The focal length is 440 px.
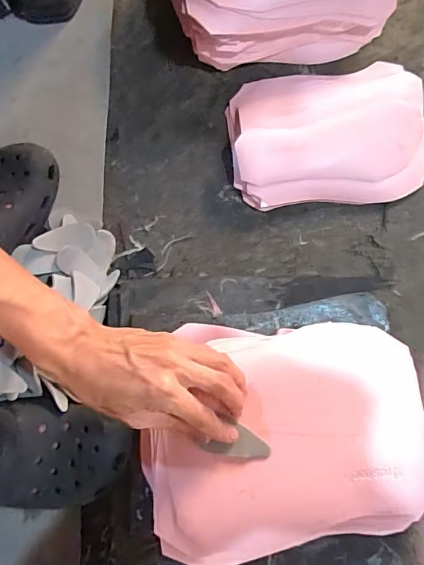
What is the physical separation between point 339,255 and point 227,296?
0.534 feet

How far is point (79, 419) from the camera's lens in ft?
1.518

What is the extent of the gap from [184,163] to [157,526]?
408 mm

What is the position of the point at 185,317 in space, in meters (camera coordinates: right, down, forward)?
(-0.027, 0.031, 0.494)

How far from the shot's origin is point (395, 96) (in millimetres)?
543

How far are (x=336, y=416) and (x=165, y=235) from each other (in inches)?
11.33

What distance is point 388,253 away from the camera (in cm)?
55.5

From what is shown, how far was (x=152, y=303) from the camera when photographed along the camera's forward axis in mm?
494

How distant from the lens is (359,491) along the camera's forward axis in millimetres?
423

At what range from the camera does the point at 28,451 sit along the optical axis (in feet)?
1.513

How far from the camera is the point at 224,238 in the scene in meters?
0.562

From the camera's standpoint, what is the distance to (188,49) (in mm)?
576

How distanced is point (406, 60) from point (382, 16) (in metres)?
0.074

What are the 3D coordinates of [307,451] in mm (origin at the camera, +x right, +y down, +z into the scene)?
(90, 151, 425)

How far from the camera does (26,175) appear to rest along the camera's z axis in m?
0.503

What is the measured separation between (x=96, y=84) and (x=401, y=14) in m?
0.446

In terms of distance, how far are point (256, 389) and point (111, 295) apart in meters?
0.196

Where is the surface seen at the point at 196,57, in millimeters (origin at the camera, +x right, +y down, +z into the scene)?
(-19, -312, 564)
